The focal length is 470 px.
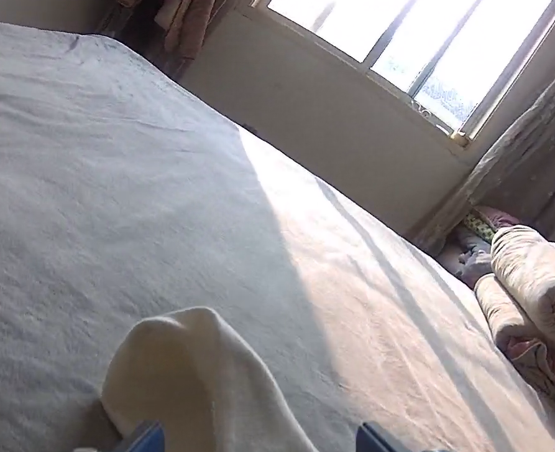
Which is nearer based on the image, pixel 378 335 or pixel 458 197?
pixel 378 335

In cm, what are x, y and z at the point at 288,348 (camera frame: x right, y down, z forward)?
(1.0, 10.4, 39.0)

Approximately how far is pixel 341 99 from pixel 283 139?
381mm

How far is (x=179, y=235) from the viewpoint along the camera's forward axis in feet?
1.50

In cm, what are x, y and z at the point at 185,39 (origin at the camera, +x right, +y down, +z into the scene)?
(-45.5, -98.1, 224.4)

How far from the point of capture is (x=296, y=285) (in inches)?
21.08

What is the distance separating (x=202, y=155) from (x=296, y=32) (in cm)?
182.3

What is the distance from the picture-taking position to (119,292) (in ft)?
1.02

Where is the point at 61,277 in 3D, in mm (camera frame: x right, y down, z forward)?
(-143, 30, 285)

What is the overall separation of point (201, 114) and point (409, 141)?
1.50m

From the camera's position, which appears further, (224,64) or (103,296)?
(224,64)

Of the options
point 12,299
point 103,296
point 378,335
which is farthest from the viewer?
point 378,335

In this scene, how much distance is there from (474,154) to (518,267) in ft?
4.53

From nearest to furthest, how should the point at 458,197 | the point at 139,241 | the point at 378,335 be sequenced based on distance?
the point at 139,241 < the point at 378,335 < the point at 458,197

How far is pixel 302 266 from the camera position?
60.5cm

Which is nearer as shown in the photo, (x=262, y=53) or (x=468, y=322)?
(x=468, y=322)

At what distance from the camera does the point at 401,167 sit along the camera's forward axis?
2427 mm

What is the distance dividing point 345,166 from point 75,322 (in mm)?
2298

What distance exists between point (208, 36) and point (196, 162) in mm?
1894

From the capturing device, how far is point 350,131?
7.976ft

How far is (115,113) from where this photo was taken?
740mm

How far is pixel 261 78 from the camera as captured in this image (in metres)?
2.42

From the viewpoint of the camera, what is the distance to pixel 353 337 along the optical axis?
0.50 meters
